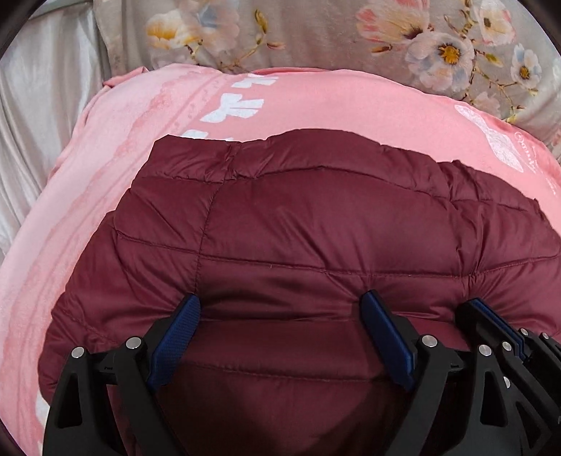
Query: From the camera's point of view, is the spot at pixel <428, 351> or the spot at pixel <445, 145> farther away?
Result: the spot at pixel <445, 145>
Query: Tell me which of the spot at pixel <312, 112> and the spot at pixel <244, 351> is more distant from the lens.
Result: the spot at pixel <312, 112>
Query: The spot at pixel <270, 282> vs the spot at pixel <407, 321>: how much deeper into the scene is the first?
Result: around 3.0 centimetres
